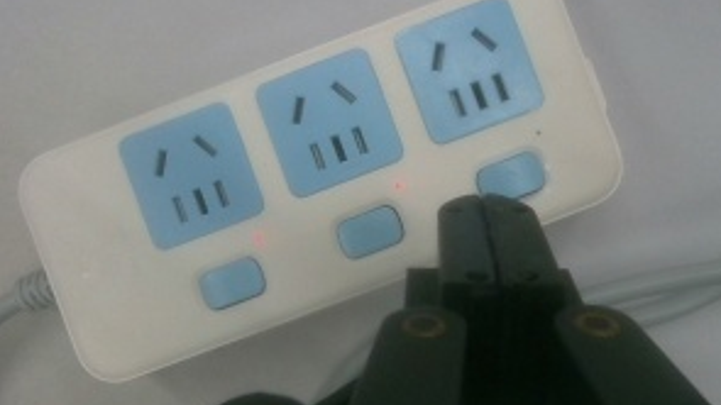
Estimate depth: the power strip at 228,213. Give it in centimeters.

14.9

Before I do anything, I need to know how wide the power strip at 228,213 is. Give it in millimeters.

68

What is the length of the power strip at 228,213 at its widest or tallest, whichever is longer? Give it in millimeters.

164

